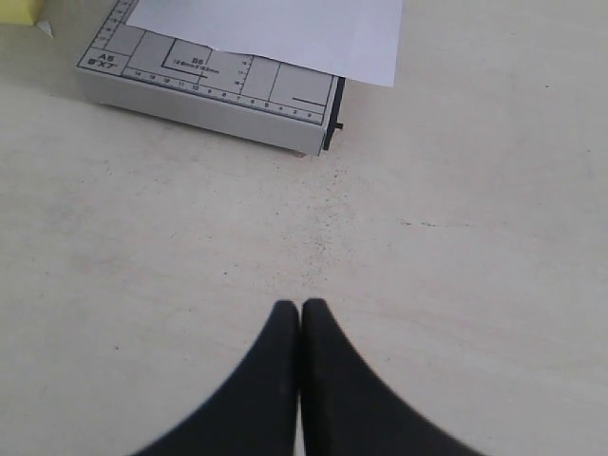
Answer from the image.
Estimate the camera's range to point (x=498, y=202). 352mm
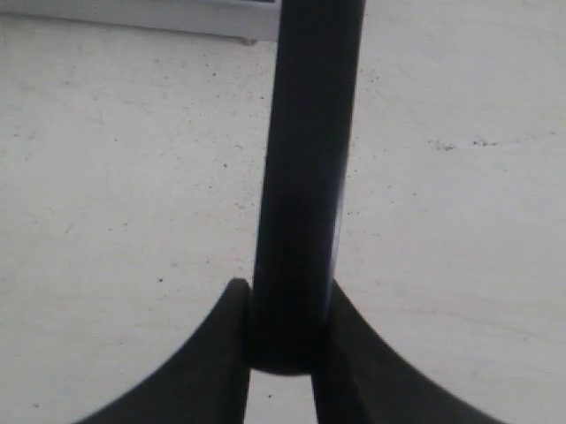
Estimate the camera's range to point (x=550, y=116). 179mm
